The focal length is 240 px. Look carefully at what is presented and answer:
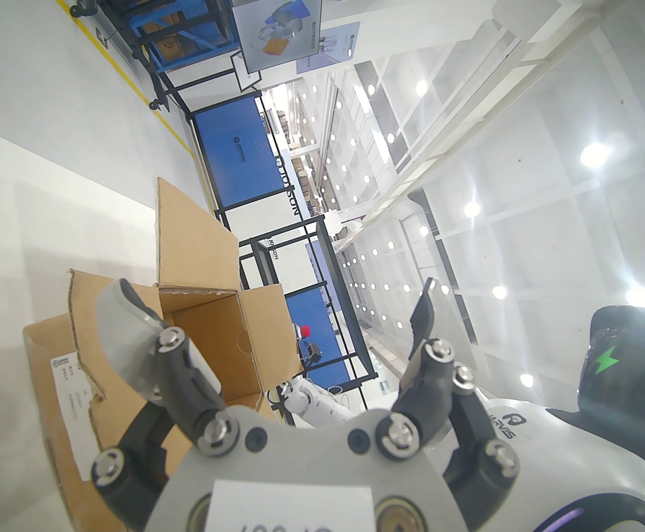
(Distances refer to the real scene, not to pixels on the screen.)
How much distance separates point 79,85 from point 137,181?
0.653 meters

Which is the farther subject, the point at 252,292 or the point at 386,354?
the point at 386,354

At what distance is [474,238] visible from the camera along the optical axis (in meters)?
4.528

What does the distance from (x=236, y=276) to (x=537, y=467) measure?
0.580m

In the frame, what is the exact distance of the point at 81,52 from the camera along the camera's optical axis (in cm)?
139.7

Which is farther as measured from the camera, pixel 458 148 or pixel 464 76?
pixel 458 148

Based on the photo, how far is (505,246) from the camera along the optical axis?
411.4 centimetres

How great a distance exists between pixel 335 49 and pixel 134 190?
3.056 m

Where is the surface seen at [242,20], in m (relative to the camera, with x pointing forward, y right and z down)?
(1.940, -0.574, -2.155)

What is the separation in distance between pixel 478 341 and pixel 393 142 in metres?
4.644

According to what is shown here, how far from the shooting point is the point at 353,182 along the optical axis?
622.6 cm

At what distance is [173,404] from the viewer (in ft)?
0.228

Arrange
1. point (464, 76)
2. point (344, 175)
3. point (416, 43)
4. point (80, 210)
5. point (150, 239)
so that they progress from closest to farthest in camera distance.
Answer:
1. point (80, 210)
2. point (150, 239)
3. point (416, 43)
4. point (464, 76)
5. point (344, 175)

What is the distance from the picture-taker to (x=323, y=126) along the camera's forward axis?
534.2cm

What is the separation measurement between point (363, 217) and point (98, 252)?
6.531 metres

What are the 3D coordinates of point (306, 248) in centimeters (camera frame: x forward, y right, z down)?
(330.4, -2.6, -29.2)

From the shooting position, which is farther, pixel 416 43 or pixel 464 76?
pixel 464 76

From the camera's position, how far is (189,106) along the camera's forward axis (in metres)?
3.457

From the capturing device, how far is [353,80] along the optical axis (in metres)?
4.487

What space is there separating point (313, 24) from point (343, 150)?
157.99 inches

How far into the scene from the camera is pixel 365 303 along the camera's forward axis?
6974mm

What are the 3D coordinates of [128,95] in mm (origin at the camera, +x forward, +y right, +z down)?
(1961, -1562, -1513)

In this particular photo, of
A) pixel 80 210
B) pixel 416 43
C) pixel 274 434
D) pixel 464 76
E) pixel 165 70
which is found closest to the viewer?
pixel 274 434
